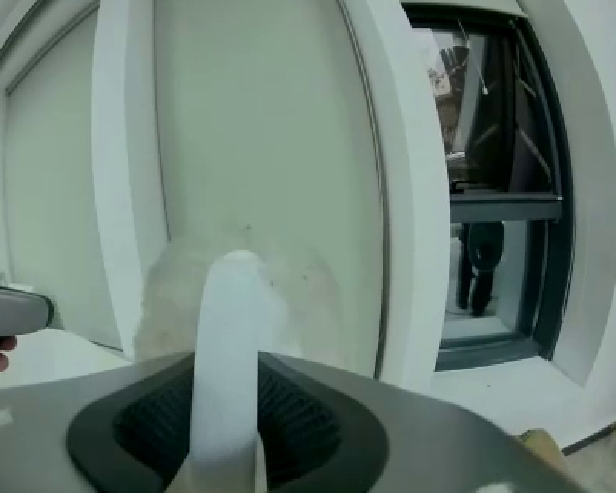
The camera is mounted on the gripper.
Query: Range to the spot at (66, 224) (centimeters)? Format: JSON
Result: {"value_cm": 81.0}
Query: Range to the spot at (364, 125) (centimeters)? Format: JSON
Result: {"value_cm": 70.3}
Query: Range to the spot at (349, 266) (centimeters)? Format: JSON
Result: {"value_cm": 77.5}
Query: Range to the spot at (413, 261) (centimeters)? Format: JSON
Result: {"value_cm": 57.4}
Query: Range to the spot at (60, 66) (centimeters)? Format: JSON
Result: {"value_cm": 66.4}
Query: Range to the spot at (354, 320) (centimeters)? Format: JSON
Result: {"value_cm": 80.5}
